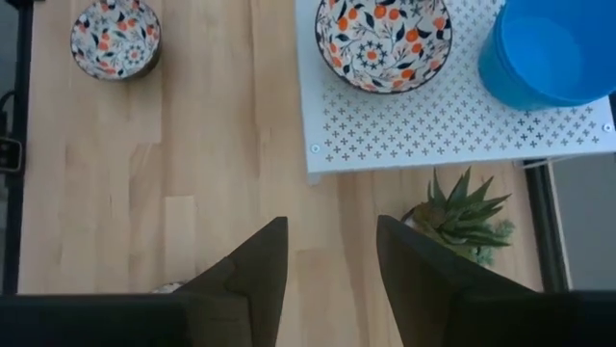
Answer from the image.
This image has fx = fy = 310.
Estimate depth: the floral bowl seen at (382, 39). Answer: It's about 0.320 m away.
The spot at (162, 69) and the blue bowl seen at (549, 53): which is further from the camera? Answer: That's the spot at (162, 69).
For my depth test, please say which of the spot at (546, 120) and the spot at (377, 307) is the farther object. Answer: The spot at (377, 307) is more distant.
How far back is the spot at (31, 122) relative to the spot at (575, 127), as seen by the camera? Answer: Looks like 0.132 m.
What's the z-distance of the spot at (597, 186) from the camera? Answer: Around 0.435 m.
